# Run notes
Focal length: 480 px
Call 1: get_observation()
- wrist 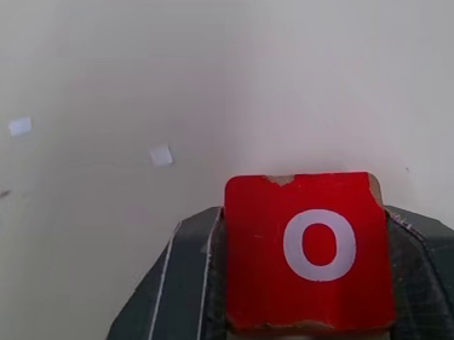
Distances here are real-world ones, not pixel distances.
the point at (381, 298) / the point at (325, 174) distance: 2.7 cm.
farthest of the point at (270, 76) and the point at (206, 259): The point at (270, 76).
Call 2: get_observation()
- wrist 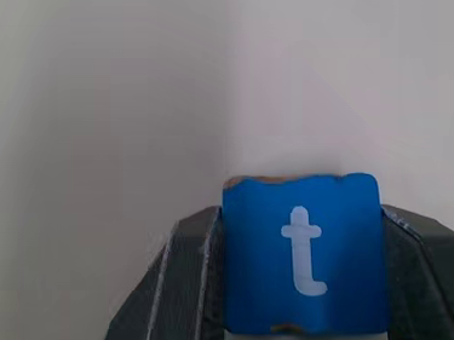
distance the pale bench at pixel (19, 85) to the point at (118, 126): 2.8 cm.
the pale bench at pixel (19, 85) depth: 11.9 cm.
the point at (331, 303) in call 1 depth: 8.7 cm.
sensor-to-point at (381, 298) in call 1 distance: 8.7 cm.
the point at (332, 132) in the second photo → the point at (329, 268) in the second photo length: 3.4 cm.
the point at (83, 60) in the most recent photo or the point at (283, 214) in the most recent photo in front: The point at (283, 214) in the most recent photo.
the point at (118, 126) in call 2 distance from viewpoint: 11.4 cm.
